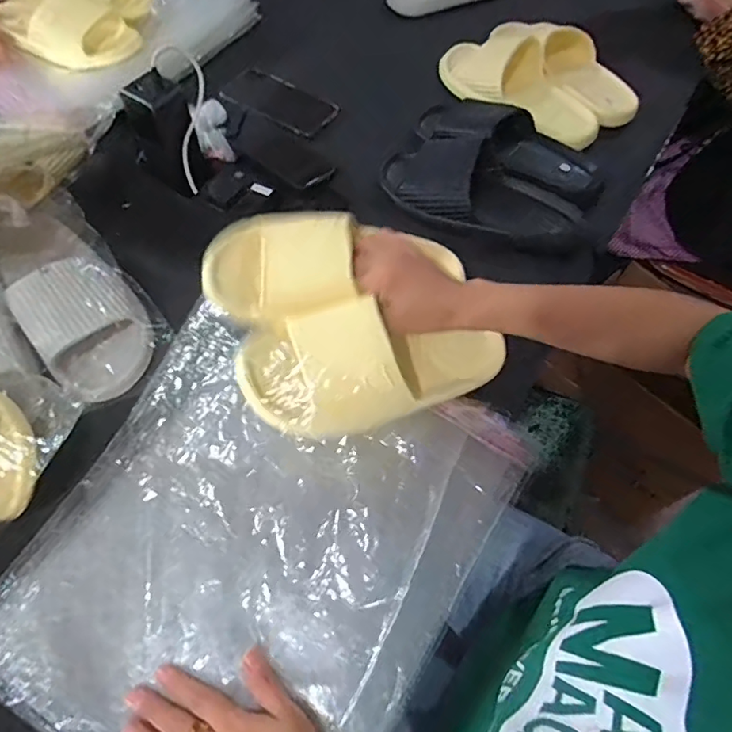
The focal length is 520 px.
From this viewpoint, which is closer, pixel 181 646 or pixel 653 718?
pixel 653 718

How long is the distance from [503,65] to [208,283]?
21.76 inches

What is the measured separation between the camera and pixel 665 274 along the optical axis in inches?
43.89

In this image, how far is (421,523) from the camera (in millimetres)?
444

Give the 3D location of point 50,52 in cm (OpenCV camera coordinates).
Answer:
(-45.3, -44.9, 74.3)

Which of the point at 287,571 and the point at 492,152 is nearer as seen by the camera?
the point at 287,571

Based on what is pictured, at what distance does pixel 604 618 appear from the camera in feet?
0.97

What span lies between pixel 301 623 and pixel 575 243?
518 millimetres

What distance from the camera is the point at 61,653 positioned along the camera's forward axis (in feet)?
1.31

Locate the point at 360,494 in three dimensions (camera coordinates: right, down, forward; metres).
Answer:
(-0.005, 0.113, 0.454)

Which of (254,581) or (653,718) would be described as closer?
(653,718)

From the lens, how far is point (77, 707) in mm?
384

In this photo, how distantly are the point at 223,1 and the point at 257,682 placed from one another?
3.086 feet

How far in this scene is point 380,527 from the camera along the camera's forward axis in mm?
444

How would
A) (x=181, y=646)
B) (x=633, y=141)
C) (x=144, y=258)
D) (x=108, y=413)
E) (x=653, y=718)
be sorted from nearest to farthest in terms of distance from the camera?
(x=653, y=718) < (x=181, y=646) < (x=108, y=413) < (x=144, y=258) < (x=633, y=141)

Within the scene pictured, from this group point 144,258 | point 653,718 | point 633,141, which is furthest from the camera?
point 633,141

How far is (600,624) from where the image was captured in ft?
0.97

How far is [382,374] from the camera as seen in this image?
16.74 inches

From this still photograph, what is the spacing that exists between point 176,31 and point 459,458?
0.79m

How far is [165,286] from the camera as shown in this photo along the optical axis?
23.36 inches

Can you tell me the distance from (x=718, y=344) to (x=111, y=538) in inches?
20.01

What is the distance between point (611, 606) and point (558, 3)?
116.0cm

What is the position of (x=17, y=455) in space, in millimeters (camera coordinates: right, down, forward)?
(-287, 74, 427)
